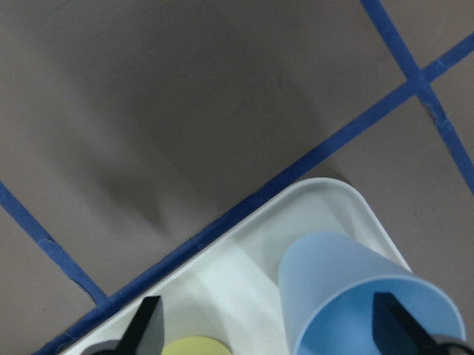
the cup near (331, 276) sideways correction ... 1.1 inches right
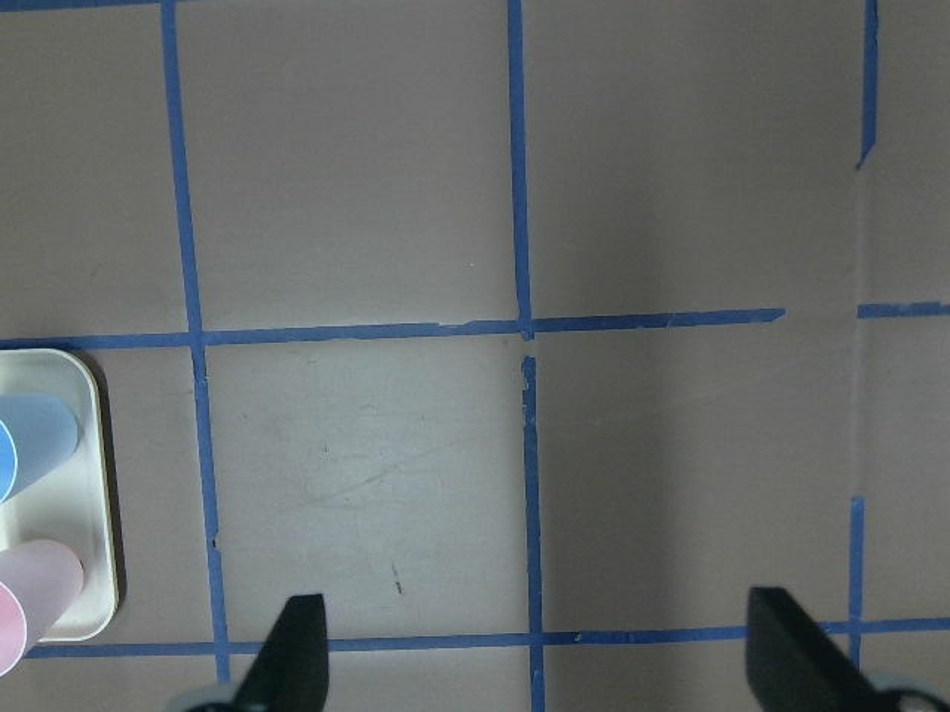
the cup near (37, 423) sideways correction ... 12.1 inches left
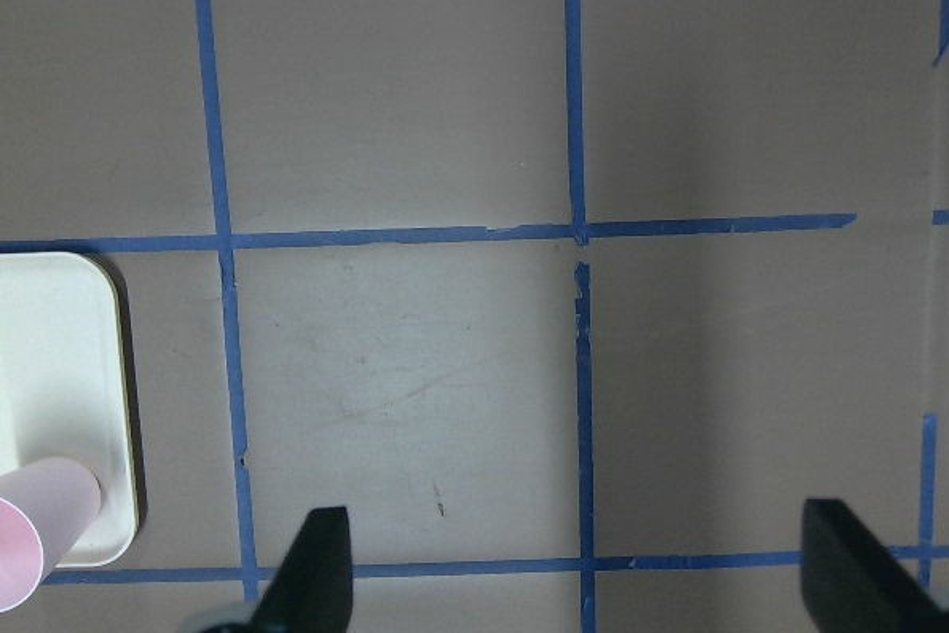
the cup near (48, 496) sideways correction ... 12.1 inches left
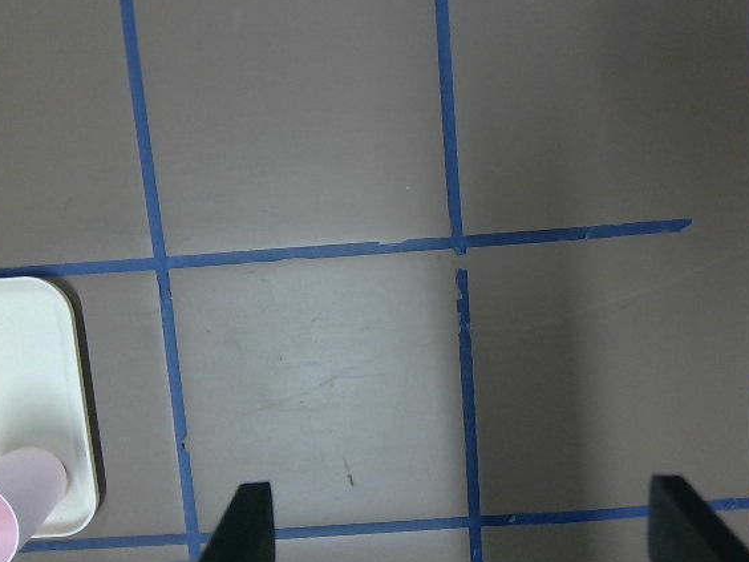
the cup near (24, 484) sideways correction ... 12.0 inches left
